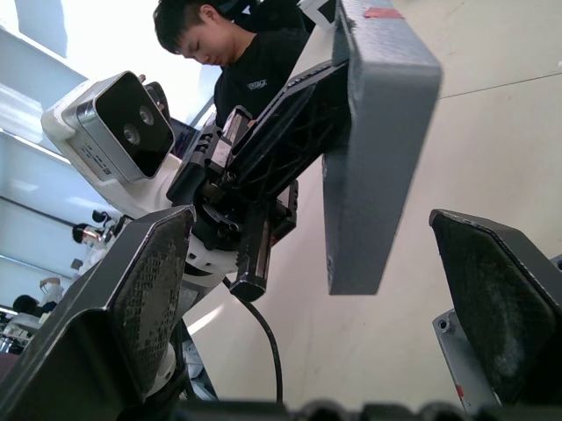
The depth of the spot at pixel x=507, y=238 is 7.1 centimeters.
Measured point to point, the spot at pixel x=167, y=218 and the spot at pixel x=270, y=238 are 6.5 centimeters apart.
Comparing the spot at pixel x=167, y=218 with the spot at pixel x=171, y=160, the nearer to the camera is the spot at pixel x=167, y=218.
Relative to the camera, the spot at pixel x=83, y=372 sits at a depth of 5.6 centimeters.
The real-world distance between the spot at pixel x=227, y=257 and the spot at pixel x=171, y=160 is approximately 5.6 centimeters.
Comparing the spot at pixel x=447, y=229 with the spot at pixel x=270, y=238, the nearer to the camera is the spot at pixel x=447, y=229.
A string stretched from the spot at pixel x=507, y=238 to the spot at pixel x=447, y=229 would measure 2.0 centimeters.
